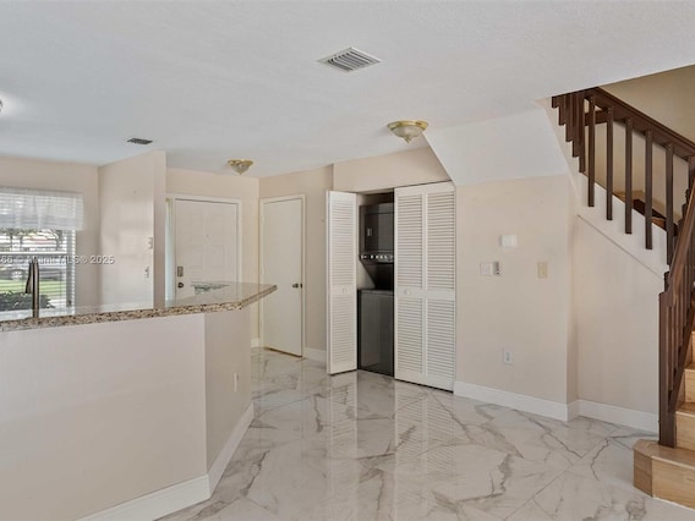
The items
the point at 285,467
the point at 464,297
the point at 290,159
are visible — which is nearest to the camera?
the point at 285,467

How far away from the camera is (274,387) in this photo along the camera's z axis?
461cm

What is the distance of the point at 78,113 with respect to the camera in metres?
3.45

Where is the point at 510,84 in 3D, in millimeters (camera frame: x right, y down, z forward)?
(975, -1048, 2835)

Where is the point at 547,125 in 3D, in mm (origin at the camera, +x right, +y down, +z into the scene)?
(1410, -953, 3348)

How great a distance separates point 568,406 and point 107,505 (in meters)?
3.20

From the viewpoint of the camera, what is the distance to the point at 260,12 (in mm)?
1980

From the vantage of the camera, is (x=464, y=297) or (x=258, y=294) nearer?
(x=258, y=294)

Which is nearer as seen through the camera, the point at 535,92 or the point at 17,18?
the point at 17,18

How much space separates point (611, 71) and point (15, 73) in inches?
131

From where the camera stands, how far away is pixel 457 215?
4376 millimetres

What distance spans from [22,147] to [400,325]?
402 centimetres

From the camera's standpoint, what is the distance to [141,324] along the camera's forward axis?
2321 mm

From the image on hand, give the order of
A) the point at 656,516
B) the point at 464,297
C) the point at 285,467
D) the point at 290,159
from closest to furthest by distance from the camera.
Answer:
the point at 656,516 < the point at 285,467 < the point at 464,297 < the point at 290,159

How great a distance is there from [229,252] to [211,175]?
1.01 metres

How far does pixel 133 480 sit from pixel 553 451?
8.21ft

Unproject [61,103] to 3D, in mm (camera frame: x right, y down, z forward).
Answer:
(-1935, -1065, 3226)

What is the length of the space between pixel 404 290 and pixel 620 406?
2.08m

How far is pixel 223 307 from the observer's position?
2549 mm

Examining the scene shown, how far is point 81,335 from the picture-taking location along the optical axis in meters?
2.13

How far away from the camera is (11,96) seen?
3.07 m

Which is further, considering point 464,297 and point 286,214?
point 286,214

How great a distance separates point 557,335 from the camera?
12.3 ft
